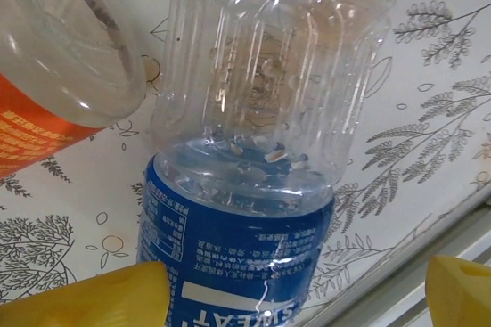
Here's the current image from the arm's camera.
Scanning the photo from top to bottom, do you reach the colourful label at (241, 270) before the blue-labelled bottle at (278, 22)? No
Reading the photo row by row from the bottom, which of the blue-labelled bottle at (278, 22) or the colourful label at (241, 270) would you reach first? The colourful label
